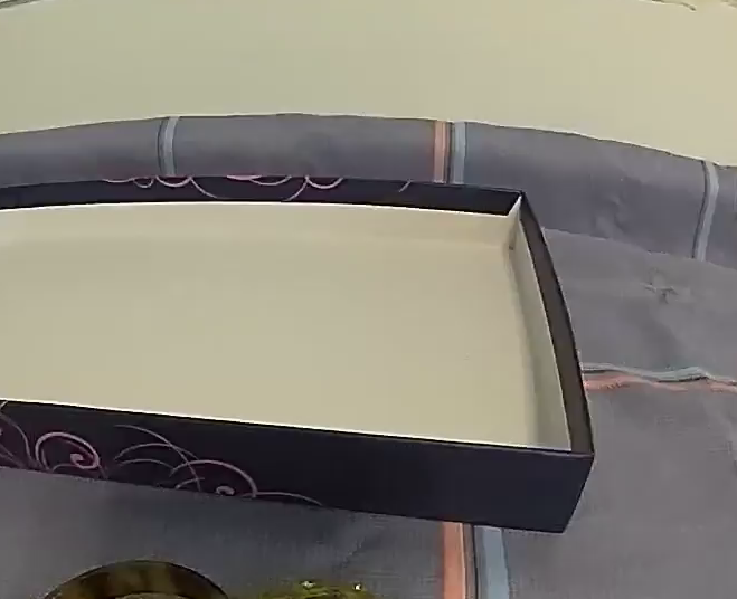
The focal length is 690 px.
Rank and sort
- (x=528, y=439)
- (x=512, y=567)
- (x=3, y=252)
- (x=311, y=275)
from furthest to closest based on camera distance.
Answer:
(x=3, y=252) → (x=311, y=275) → (x=528, y=439) → (x=512, y=567)

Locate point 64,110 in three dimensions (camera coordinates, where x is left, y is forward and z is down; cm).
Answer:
(19.5, 42.2, -13.7)

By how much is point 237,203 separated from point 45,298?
4.28 inches

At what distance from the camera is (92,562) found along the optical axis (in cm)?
17.2

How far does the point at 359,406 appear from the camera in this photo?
0.237m

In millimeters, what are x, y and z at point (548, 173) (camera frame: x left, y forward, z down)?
(-108, 396, -77)

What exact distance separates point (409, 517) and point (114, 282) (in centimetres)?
18.9

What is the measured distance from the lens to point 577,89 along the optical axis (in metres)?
0.395

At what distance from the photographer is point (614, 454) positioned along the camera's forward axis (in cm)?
22.3

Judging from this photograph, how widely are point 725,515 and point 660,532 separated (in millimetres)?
29

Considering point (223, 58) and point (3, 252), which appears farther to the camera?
point (223, 58)

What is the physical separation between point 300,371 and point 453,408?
0.058m

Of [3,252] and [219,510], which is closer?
[219,510]

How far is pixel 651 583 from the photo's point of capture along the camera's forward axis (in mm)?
176

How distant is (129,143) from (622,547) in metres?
0.359

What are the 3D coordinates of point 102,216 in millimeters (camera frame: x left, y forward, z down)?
(141, 353, -49)

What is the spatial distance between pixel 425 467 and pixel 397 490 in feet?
0.039

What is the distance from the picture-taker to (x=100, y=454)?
0.193 meters

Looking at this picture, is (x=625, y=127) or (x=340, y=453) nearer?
(x=340, y=453)

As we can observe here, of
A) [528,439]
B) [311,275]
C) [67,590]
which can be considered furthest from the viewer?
[311,275]

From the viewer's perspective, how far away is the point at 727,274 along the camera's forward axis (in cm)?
33.7

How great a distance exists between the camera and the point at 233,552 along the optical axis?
0.180 metres

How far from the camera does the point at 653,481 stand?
21.2 centimetres
